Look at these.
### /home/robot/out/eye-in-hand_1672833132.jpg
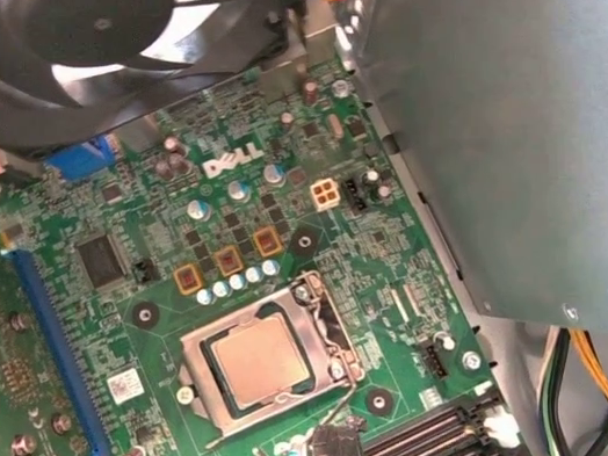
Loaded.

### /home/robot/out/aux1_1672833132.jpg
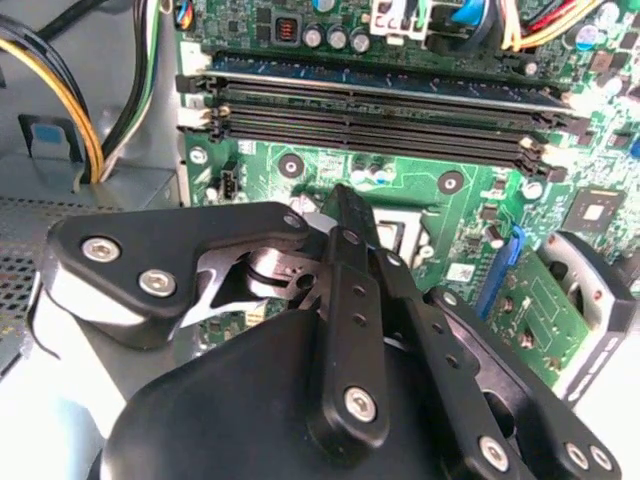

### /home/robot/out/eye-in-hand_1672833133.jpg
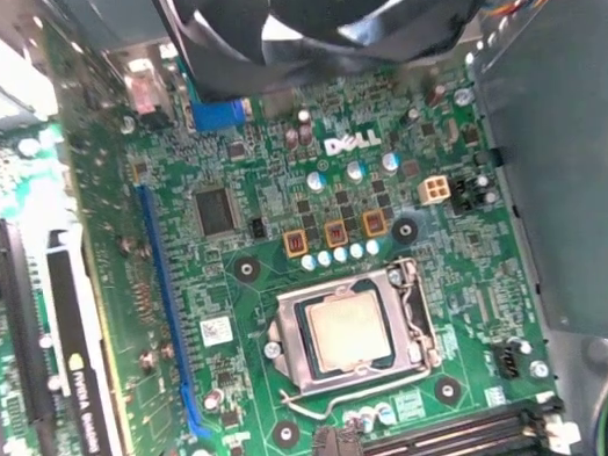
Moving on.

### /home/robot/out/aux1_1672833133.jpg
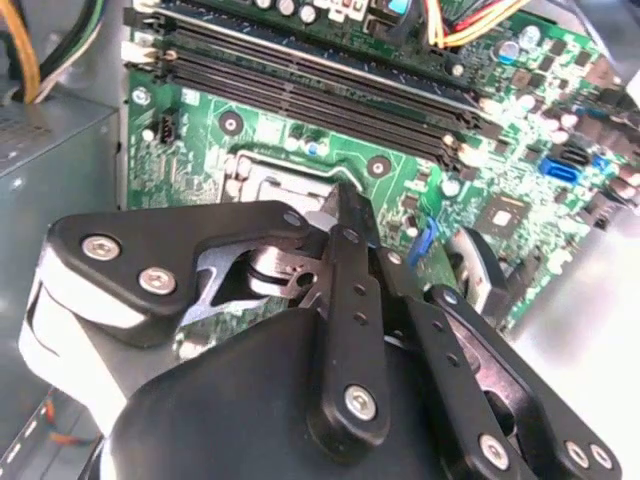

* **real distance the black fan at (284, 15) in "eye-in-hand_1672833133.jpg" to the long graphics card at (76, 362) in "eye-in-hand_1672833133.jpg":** 0.116 m
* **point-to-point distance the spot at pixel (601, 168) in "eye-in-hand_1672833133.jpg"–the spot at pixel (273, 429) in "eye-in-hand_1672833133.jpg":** 0.168 m
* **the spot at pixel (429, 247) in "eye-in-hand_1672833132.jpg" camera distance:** 0.202 m
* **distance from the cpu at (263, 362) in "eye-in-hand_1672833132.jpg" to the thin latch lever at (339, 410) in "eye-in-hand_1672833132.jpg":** 0.039 m
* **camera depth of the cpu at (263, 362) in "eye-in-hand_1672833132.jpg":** 0.188 m
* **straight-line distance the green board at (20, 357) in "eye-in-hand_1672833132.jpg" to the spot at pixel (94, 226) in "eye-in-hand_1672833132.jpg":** 0.062 m
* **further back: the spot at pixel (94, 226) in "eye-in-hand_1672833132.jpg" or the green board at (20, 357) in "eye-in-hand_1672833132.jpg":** the spot at pixel (94, 226) in "eye-in-hand_1672833132.jpg"
